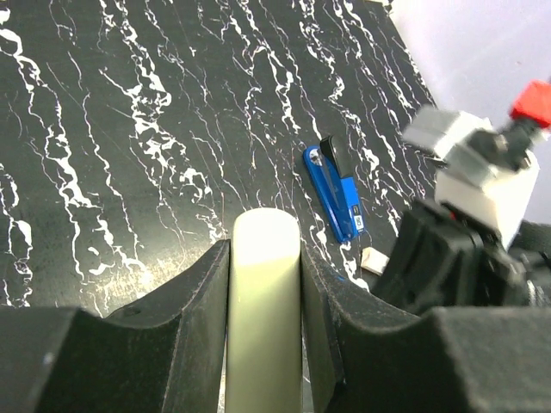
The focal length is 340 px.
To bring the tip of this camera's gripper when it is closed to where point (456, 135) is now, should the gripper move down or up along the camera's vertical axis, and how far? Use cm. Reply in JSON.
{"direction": "up", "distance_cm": 5.3}

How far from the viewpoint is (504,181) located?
0.164 metres

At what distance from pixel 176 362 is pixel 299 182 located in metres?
0.442

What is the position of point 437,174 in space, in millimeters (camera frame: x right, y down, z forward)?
(102, -21, 202)

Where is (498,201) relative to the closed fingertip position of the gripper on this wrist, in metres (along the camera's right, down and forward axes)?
(0.115, -0.022, 0.016)

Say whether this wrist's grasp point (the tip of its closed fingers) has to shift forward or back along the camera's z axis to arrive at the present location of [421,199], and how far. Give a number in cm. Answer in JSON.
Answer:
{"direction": "forward", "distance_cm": 6.3}

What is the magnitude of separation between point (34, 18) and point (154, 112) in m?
0.174

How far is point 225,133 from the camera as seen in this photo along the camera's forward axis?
0.466 metres

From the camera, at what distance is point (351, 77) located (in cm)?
62.5

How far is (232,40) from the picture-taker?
20.77 inches

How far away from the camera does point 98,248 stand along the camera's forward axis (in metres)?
0.352

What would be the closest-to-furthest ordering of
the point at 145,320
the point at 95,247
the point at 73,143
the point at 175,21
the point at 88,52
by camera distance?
the point at 145,320 → the point at 95,247 → the point at 73,143 → the point at 88,52 → the point at 175,21

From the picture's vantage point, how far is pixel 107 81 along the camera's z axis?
415mm

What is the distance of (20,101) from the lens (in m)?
0.364

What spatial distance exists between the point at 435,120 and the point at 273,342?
137mm

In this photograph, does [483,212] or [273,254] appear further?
[483,212]

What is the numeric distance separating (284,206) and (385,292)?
27.1 cm

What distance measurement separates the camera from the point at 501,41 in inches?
24.86

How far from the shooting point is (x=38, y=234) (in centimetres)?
33.2

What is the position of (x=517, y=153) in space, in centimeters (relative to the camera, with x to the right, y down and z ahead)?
(11.4, -2.6, 15.3)

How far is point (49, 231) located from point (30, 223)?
0.73 inches

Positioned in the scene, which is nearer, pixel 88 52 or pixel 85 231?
pixel 85 231

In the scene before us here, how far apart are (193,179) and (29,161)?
0.568ft

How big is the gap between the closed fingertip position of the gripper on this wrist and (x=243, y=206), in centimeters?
29.5

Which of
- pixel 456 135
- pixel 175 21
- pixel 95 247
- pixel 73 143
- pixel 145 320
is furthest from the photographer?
pixel 175 21

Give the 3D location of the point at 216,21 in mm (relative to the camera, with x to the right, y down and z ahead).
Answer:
(-83, -294, 525)

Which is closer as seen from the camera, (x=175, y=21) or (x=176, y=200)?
(x=176, y=200)
